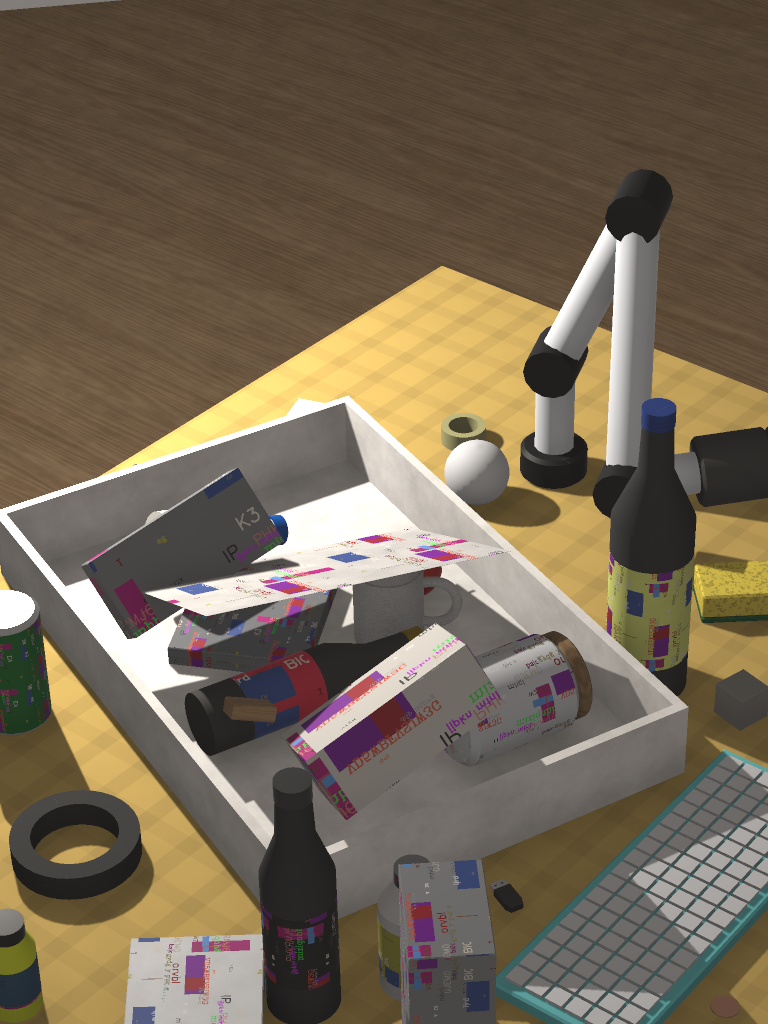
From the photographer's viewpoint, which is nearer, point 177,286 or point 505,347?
point 505,347

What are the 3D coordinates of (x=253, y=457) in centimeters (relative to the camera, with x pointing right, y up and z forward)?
(-13.4, 5.6, 257.8)

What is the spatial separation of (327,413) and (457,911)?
86.2 centimetres

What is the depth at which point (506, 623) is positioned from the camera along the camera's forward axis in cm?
240.8

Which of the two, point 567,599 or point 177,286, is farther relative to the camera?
point 177,286

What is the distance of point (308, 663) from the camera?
2.268 meters

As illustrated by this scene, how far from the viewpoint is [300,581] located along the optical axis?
7.394 feet

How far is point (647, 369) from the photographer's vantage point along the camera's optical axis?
2.426 meters

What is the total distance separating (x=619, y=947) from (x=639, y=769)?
210 millimetres

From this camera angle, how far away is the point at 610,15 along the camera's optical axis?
533.3 centimetres

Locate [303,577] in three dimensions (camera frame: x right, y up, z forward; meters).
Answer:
(-0.073, -0.059, 2.271)

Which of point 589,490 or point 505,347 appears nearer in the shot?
point 589,490

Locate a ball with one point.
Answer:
(477, 472)

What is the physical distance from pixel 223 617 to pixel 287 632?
67mm

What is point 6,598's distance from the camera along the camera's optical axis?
2258mm

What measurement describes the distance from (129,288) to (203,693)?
7.446 feet

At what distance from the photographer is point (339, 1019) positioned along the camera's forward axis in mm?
1994

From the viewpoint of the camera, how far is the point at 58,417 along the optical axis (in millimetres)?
4076
